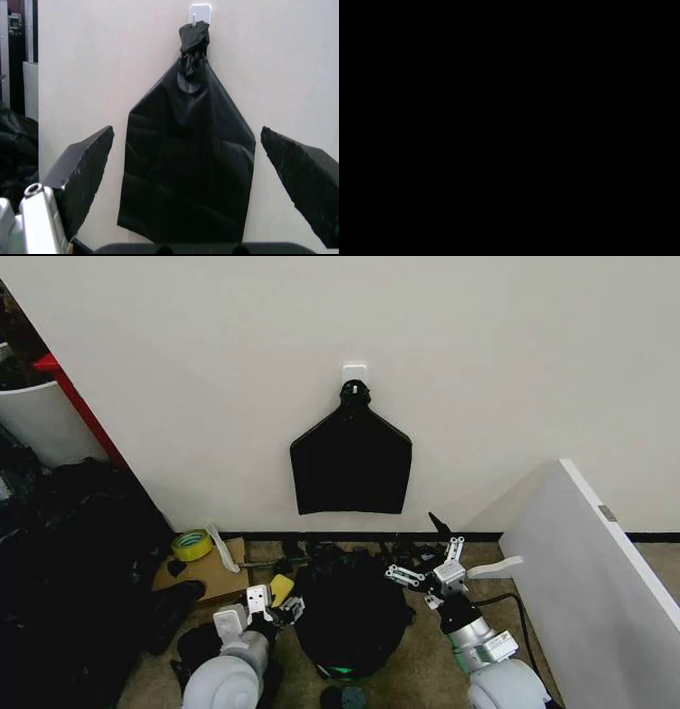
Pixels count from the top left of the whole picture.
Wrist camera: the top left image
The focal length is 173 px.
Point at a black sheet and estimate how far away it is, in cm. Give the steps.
Position in the image: (188, 169)
Opposite edges: (127, 126), (254, 139)
Size in pixels = √((254 − 127)² + (139 − 126)²) = 128 px
True size ≈ 30.0 cm
Depth = focal length × true size ÷ size in pixels = 173 × 30.0 ÷ 128 = 40.5 cm
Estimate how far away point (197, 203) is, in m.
0.386
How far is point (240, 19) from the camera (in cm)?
34.4
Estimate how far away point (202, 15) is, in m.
0.370
